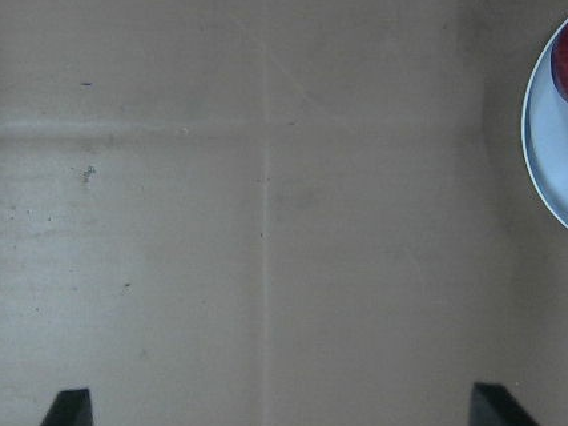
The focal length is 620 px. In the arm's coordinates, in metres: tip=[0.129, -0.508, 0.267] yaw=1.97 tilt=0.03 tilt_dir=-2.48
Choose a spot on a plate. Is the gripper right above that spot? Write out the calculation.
Plate: at (552, 145)
Spot straight below the gripper: (255, 233)
Offset right in the picture ≈ 0.198 m
Offset up in the picture ≈ 0.058 m
Picture right, in the arm's axes = (cos(yaw), sin(yaw)) = (cos(1.97), sin(1.97)) = (-0.389, 0.921)
Picture up, in the arm's axes = (-sin(yaw), cos(yaw)) = (-0.921, -0.389)
Move = offset right × picture right + offset up × picture up = 0.198 × (-0.389, 0.921) + 0.058 × (-0.921, -0.389) = (-0.130, 0.160) m
New position = tip + move = (0.129, -0.508) + (-0.130, 0.160) = (-0.001, -0.348) m
Distance to move = √((-0.130)² + 0.160²) = 0.206 m
Lined up (within 0.02 m)? 0.206 ≥ 0.02, so no
